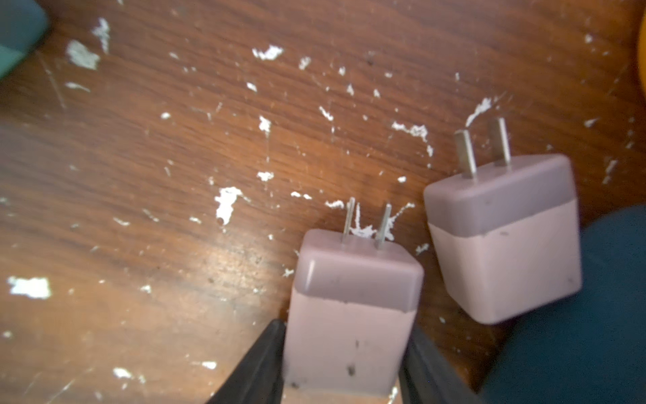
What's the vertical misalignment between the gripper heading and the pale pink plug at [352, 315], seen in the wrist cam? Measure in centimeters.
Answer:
That's 2.3cm up, gripper frame.
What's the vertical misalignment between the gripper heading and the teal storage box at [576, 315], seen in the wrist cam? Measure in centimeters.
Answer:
That's 2.2cm up, gripper frame.
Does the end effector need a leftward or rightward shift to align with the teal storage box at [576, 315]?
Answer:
Looks like right.
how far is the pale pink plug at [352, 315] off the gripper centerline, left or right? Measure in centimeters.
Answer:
0.6cm right, approximately.
